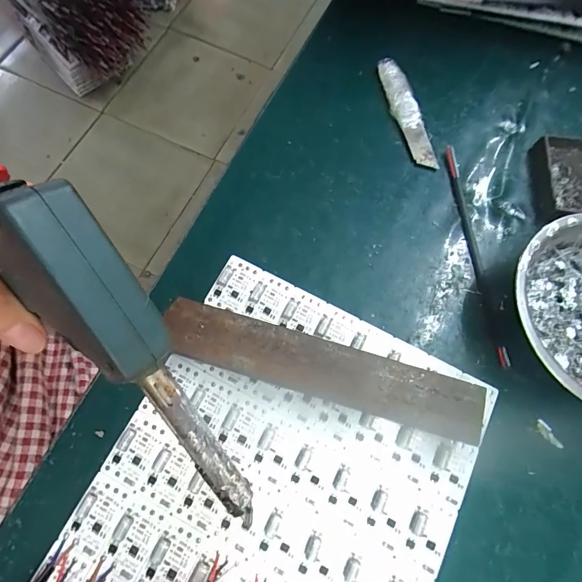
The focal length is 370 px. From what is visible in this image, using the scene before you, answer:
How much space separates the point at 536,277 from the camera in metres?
0.258

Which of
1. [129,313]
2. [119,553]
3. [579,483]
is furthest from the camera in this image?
[579,483]

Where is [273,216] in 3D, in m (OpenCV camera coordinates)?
(-0.013, -0.056, 0.279)

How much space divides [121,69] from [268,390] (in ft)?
4.489

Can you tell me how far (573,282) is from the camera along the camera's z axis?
0.845 ft

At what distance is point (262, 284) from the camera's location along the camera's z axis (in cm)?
26.1

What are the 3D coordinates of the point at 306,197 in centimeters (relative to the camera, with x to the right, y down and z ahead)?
(1.2, -7.1, 28.3)

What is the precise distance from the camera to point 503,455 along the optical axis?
23.8cm

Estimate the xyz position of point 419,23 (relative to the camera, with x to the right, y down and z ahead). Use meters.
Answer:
(0.116, -0.242, 0.335)

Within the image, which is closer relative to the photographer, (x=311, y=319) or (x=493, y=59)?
(x=311, y=319)

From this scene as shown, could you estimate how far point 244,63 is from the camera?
1272mm

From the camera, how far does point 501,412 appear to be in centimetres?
24.5

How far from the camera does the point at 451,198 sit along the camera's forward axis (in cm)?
28.9

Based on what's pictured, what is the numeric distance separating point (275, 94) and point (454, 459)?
0.985ft

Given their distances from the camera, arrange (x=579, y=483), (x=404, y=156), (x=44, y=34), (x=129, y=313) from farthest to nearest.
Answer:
1. (x=44, y=34)
2. (x=404, y=156)
3. (x=579, y=483)
4. (x=129, y=313)

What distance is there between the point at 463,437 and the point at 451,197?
17.5cm

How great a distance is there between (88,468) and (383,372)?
0.188 m

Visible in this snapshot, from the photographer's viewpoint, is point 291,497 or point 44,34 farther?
point 44,34

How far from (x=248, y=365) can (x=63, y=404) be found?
0.606ft

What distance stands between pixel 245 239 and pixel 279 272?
0.036 meters

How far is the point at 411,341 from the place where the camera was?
0.835 ft

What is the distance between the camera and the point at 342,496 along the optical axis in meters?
0.225

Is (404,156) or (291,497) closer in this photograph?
(291,497)
